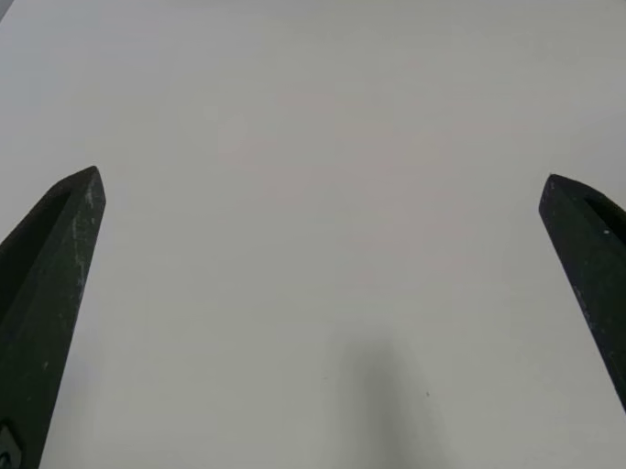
Between the surface at (88, 332) and the surface at (345, 73), the distance is 187 millimeters.
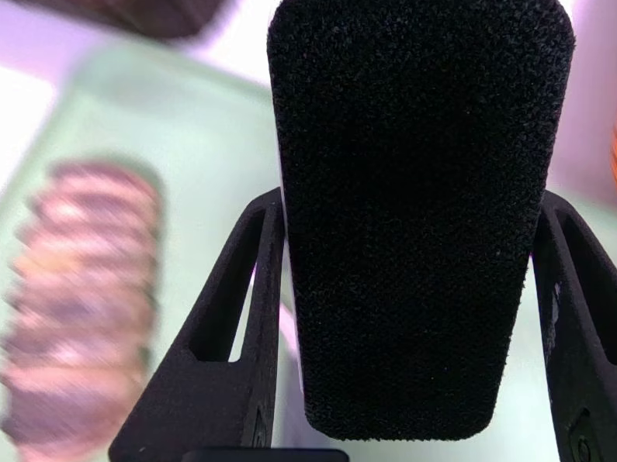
Between the surface at (140, 171) and the surface at (325, 286), the distance is 223 millimeters.
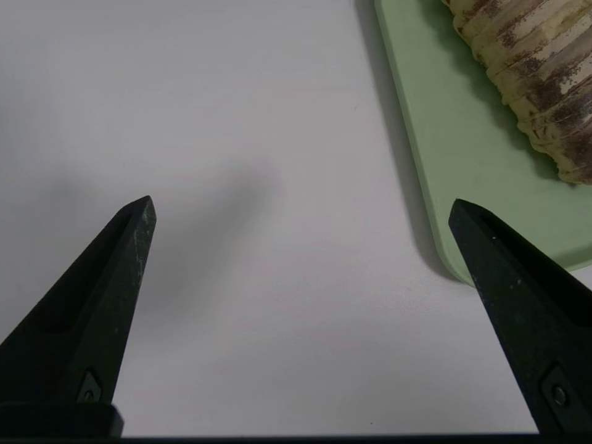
Between the surface at (135, 403) and the surface at (73, 336), the distance is 154 millimeters.
